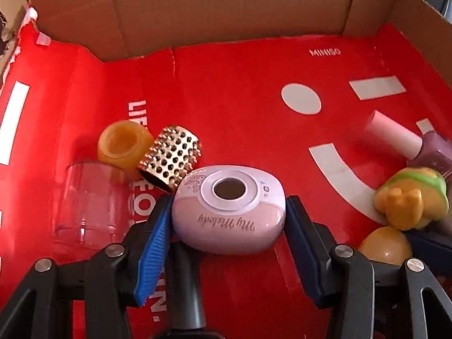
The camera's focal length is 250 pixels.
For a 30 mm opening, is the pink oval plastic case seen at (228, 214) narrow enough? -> No
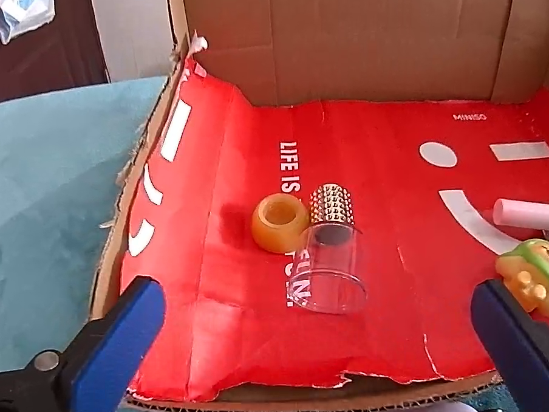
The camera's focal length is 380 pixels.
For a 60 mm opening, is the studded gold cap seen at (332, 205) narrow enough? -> Yes
